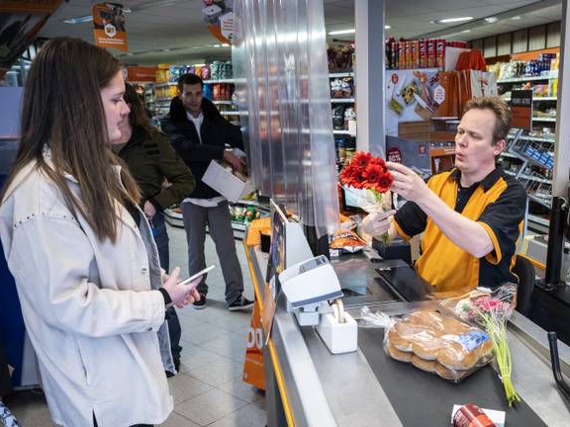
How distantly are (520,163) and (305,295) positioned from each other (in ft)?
25.8

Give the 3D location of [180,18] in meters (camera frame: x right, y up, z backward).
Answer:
(-1.79, 3.37, -8.85)

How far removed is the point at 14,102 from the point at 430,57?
9.29ft

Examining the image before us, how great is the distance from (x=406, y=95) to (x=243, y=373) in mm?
2192

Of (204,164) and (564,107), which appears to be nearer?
(564,107)

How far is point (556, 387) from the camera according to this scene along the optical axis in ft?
4.02

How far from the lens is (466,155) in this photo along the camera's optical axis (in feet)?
6.64

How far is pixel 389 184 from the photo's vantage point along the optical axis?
5.32 ft

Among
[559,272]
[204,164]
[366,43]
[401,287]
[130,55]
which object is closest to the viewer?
[401,287]

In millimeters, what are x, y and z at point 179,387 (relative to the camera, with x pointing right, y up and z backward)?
(-664, -1108, -3255)

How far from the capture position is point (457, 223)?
1.71 metres

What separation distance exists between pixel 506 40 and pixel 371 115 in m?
9.22

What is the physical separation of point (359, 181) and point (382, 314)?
0.44 m

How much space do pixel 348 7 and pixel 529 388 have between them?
24.5 feet

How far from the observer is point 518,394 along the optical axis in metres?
1.19

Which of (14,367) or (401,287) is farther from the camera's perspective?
(14,367)

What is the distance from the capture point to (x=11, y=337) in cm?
315

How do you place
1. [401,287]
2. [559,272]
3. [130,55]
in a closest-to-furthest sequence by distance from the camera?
[401,287] < [559,272] < [130,55]

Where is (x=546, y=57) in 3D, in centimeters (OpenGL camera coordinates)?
(398, 237, -743)

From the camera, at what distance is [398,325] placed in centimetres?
143

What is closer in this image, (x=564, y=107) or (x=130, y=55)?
(x=564, y=107)

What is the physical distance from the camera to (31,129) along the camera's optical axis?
1.42m

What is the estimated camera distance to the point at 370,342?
1480 millimetres
